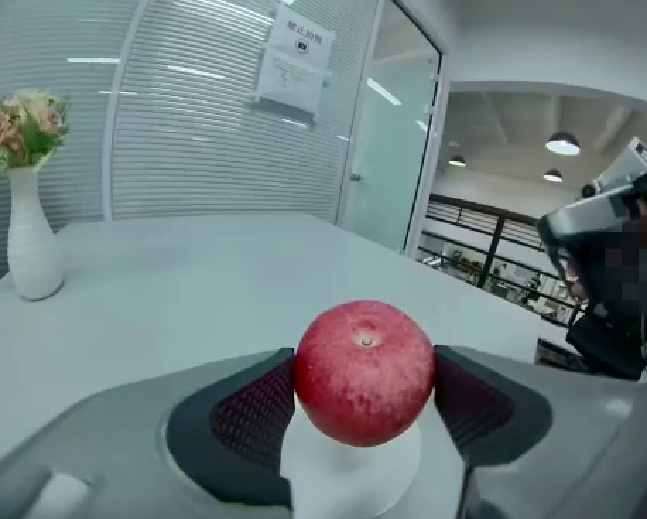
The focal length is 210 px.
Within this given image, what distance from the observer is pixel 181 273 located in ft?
1.283

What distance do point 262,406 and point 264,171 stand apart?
3.315ft

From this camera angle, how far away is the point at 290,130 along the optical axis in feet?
3.035

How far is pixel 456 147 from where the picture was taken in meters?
4.175

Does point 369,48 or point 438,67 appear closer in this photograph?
point 369,48

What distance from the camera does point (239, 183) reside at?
2.935 feet

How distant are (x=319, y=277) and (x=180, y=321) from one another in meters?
0.256

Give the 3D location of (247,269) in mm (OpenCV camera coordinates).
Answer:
(-155, 21, 442)

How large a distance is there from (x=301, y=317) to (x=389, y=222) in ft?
5.532

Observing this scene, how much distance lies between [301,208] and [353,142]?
51.1 cm

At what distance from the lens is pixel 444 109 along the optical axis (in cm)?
152.4

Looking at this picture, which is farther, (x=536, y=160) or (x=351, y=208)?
(x=536, y=160)

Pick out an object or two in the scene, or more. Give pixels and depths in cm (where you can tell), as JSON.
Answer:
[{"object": "red apple", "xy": [363, 372], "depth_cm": 7.4}, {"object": "small white plate", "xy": [343, 485]}]

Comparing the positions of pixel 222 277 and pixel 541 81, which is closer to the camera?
pixel 222 277

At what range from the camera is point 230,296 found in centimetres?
34.5

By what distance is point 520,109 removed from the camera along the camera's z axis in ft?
7.051

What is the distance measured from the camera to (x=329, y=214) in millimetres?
1249

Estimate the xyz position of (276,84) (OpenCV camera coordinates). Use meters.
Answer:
(-0.246, -0.763, 0.787)
